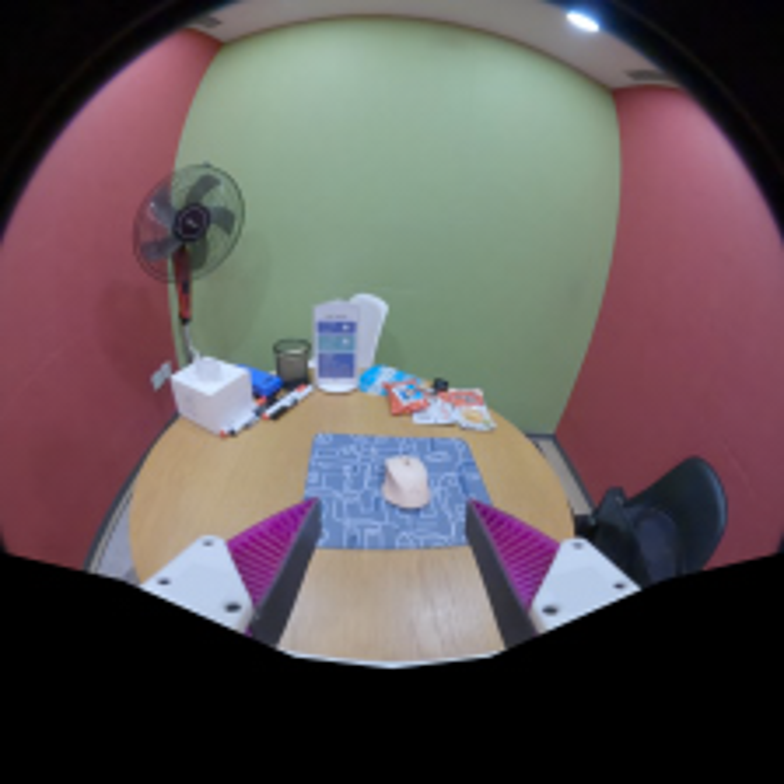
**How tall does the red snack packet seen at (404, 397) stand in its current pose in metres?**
Its top is 0.030 meters up.

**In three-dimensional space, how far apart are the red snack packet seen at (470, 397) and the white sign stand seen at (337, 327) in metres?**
About 0.364 meters apart.

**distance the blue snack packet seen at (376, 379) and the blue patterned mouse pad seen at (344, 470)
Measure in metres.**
0.332 meters or so.

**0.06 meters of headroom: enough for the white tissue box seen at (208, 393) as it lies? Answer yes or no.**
No

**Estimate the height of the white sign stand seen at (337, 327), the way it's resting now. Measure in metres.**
It stands 0.191 meters high.

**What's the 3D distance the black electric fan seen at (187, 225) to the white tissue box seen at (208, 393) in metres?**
Best guess: 0.690 meters.

